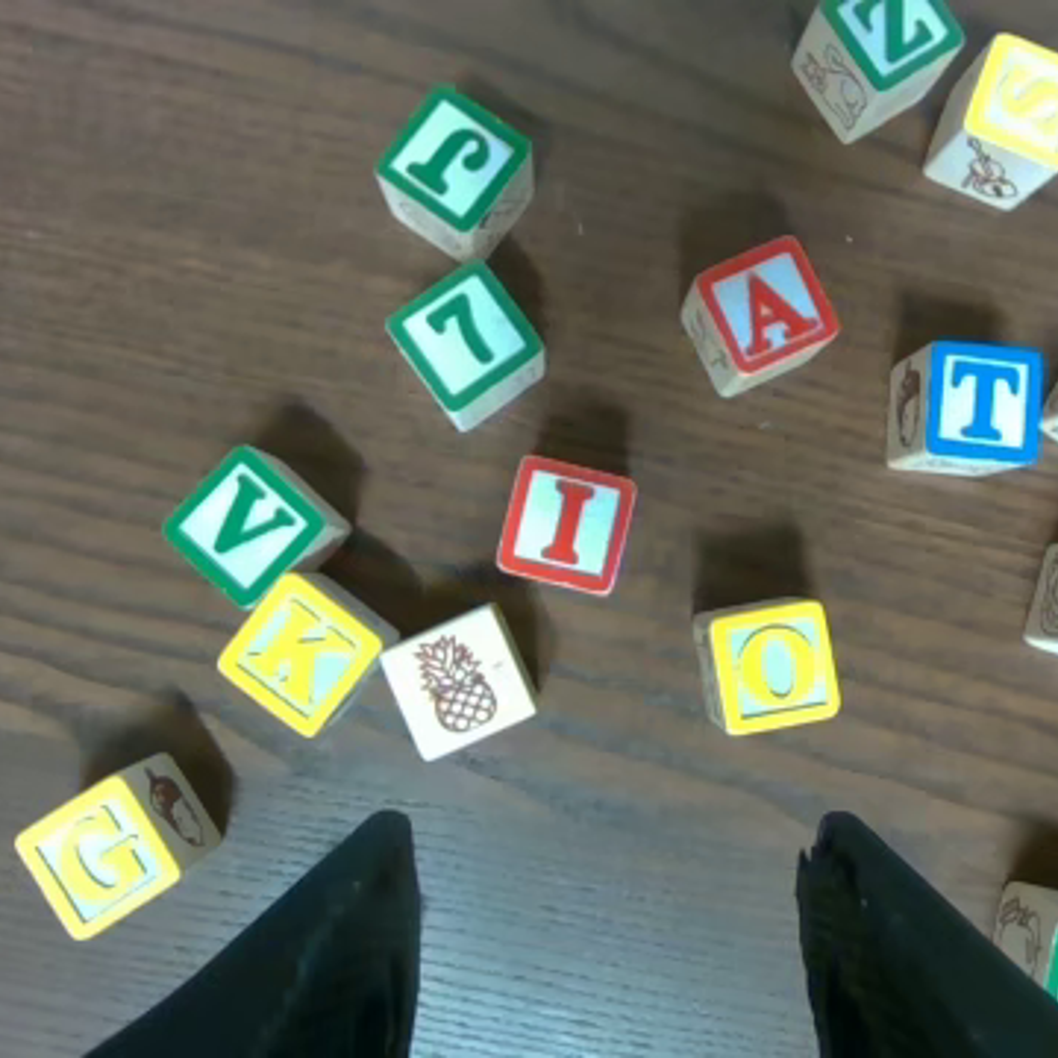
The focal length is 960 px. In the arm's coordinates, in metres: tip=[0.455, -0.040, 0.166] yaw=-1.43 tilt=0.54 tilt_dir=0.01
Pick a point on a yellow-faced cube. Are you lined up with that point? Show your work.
Yellow-faced cube: at (768, 671)
Spot straight below the gripper: (551, 702)
Error right in the picture: about 0.053 m
Error up in the picture: about 0.011 m
Picture right, in the arm's axes = (cos(yaw), sin(yaw)) = (cos(-1.43), sin(-1.43)) = (0.140, -0.990)
Picture up, in the arm's axes = (-sin(yaw), cos(yaw)) = (0.990, 0.140)
Move = error right * picture right + error up * picture up = 0.053 * (0.140, -0.990) + 0.011 * (0.990, 0.140) = (0.018, -0.051) m
Target = tip + move = (0.455, -0.040) + (0.018, -0.051) = (0.473, -0.091) m
Distance to move = sqrt(0.018^2 + (-0.051)^2) = 0.054 m
Lined up (within 0.02 m)? 0.054 >= 0.02, so no
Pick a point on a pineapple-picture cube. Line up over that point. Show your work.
Pineapple-picture cube: at (456, 671)
Spot straight below the gripper: (551, 702)
Error right in the picture: about -0.024 m
Error up in the picture: about 0.010 m
Picture right, in the arm's axes = (cos(yaw), sin(yaw)) = (cos(-1.43), sin(-1.43)) = (0.140, -0.990)
Picture up, in the arm's axes = (-sin(yaw), cos(yaw)) = (0.990, 0.140)
Move = error right * picture right + error up * picture up = -0.024 * (0.140, -0.990) + 0.010 * (0.990, 0.140) = (0.007, 0.025) m
Target = tip + move = (0.455, -0.040) + (0.007, 0.025) = (0.462, -0.015) m
Distance to move = sqrt(0.007^2 + 0.025^2) = 0.026 m
Lined up before the move (within 0.02 m)? 0.026 >= 0.02, so no
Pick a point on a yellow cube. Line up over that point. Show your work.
Yellow cube: at (307, 648)
Spot straight below the gripper: (551, 702)
Error right in the picture: about -0.060 m
Error up in the picture: about 0.017 m
Picture right, in the arm's axes = (cos(yaw), sin(yaw)) = (cos(-1.43), sin(-1.43)) = (0.140, -0.990)
Picture up, in the arm's axes = (-sin(yaw), cos(yaw)) = (0.990, 0.140)
Move = error right * picture right + error up * picture up = -0.060 * (0.140, -0.990) + 0.017 * (0.990, 0.140) = (0.008, 0.062) m
Target = tip + move = (0.455, -0.040) + (0.008, 0.062) = (0.463, 0.022) m
Distance to move = sqrt(0.008^2 + 0.062^2) = 0.063 m
Lined up before the move (within 0.02 m)? 0.063 >= 0.02, so no
